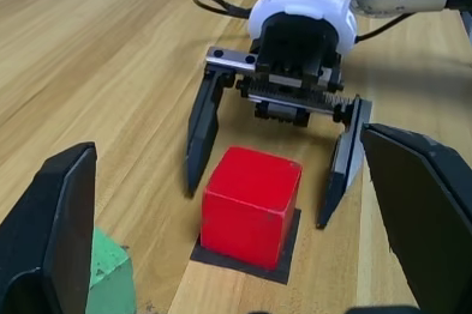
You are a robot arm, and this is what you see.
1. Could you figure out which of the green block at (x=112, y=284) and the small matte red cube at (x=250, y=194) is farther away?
The farther one is the small matte red cube.
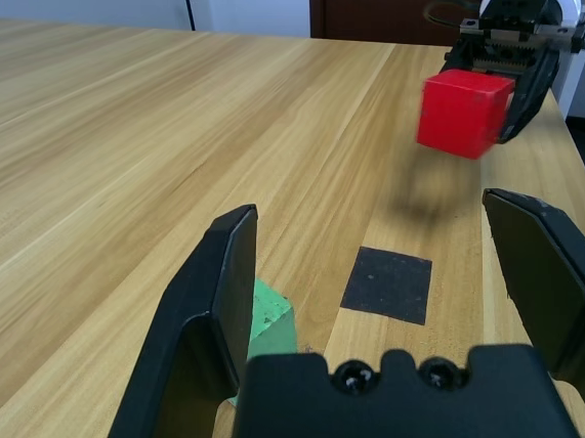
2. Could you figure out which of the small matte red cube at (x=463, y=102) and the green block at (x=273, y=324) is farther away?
The farther one is the small matte red cube.
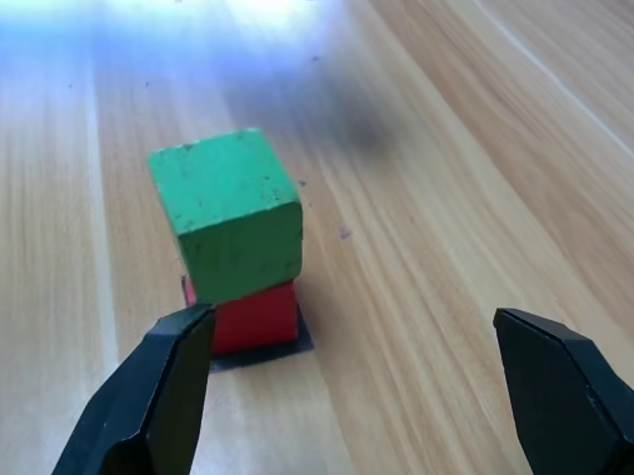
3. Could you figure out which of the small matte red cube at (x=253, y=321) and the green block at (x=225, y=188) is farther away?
The farther one is the small matte red cube.
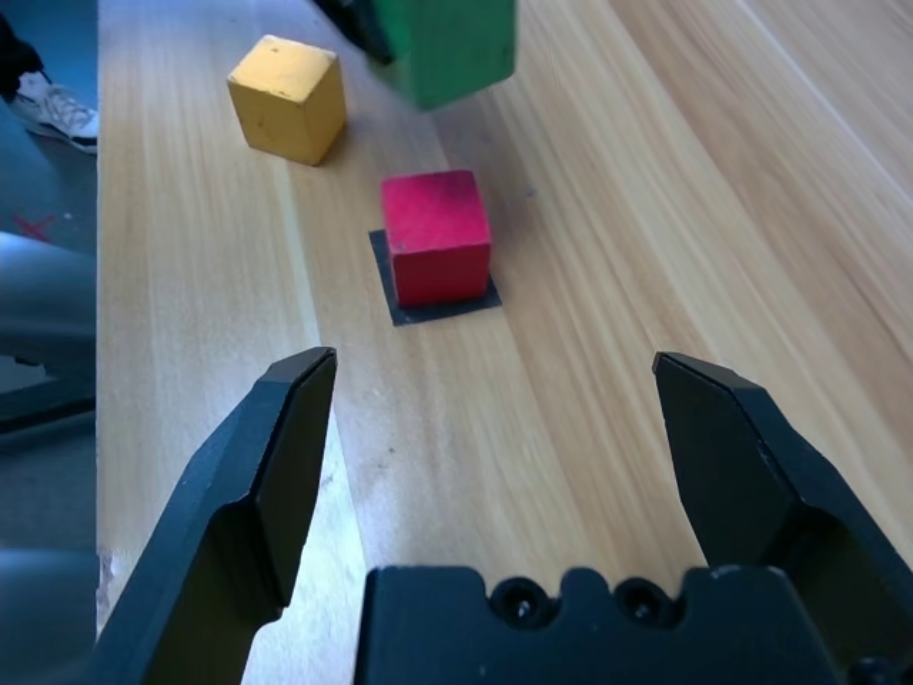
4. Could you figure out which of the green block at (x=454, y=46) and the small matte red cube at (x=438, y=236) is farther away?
The farther one is the small matte red cube.
